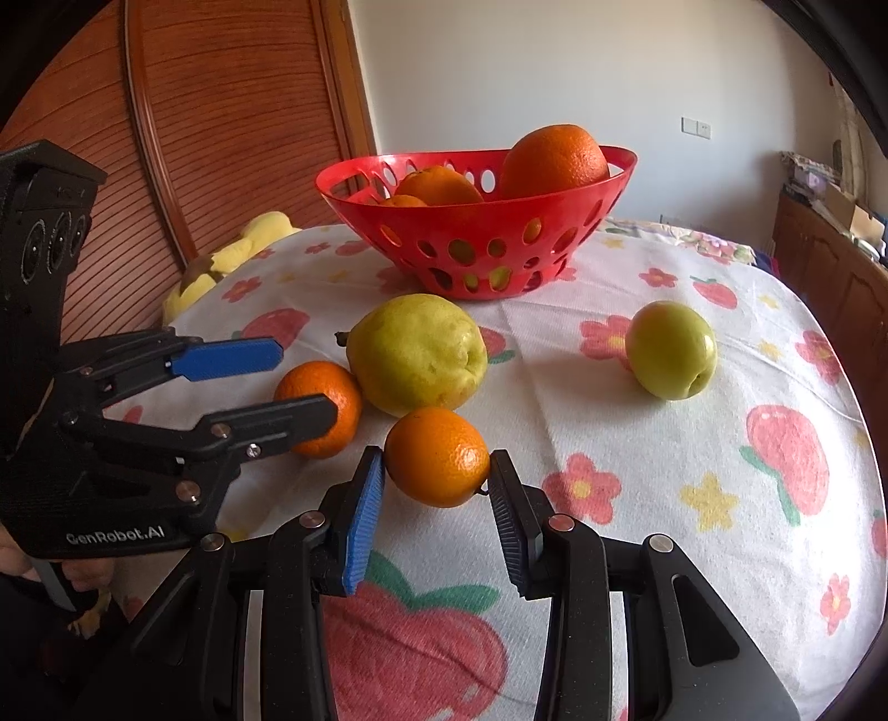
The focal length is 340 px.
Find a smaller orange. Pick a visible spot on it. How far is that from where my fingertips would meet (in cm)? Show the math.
Where the fingertips would meet: at (437, 460), depth ≈ 12.9 cm
Smaller orange: at (436, 454), depth ≈ 10.7 cm
Forward = object depth - fingertip depth = 10.7 - 12.9 = -2.2 cm
Right of the fingertips ≈ 0.0 cm
Down from the fingertips ≈ -0.8 cm
Total distance = √(forward² + right² + down²) = √((-2.2)² + 0.0² + (-0.8)²) = 2.3 cm
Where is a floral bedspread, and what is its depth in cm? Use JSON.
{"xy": [427, 609], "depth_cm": 10.2}
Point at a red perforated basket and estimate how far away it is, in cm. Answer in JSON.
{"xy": [494, 249], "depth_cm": 18.5}
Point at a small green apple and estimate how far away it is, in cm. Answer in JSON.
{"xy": [670, 344], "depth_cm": 13.3}
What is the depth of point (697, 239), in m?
0.86
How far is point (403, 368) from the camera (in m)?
0.14
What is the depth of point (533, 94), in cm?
135.1
